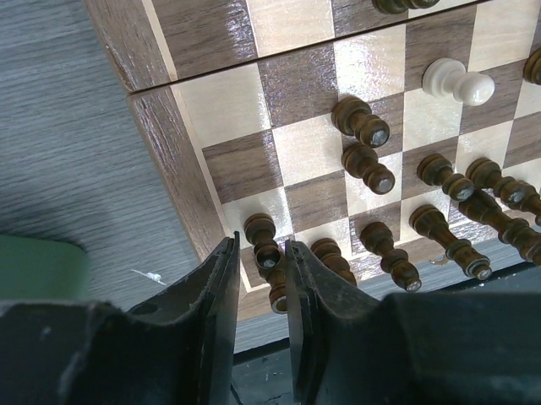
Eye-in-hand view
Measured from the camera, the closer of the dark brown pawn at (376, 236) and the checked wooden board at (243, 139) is the checked wooden board.
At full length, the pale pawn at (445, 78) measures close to 3 cm.
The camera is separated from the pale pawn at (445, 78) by 13 cm.
